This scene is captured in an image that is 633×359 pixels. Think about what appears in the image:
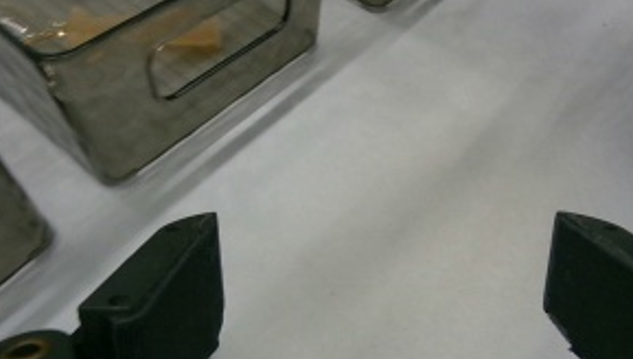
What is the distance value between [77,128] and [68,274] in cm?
6.0

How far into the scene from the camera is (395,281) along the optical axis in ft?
0.682

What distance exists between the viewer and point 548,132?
267 millimetres

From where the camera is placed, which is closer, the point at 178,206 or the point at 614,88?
the point at 178,206

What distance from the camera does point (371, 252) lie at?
0.215m

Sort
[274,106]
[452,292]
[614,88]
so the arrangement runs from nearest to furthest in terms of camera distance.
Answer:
[452,292], [274,106], [614,88]

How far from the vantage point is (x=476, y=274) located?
0.697ft

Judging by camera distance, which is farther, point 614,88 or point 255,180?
point 614,88

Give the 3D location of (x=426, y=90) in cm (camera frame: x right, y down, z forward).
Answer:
(6.5, -5.2, 27.8)

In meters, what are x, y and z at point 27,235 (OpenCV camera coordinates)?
(-0.113, 0.022, 0.192)

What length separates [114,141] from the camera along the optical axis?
0.675 ft

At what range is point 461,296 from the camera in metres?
0.206

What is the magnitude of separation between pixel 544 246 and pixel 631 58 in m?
0.182

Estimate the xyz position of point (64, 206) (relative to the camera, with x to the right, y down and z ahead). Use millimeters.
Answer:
(-111, 13, 218)

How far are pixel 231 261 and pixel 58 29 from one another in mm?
173

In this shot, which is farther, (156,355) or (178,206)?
(178,206)

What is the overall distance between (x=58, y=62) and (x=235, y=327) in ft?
0.376

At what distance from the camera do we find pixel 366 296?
0.666 ft

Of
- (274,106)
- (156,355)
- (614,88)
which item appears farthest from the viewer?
(614,88)

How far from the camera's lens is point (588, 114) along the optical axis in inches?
10.99

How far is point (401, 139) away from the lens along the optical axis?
0.839 ft

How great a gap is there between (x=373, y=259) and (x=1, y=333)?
0.493ft
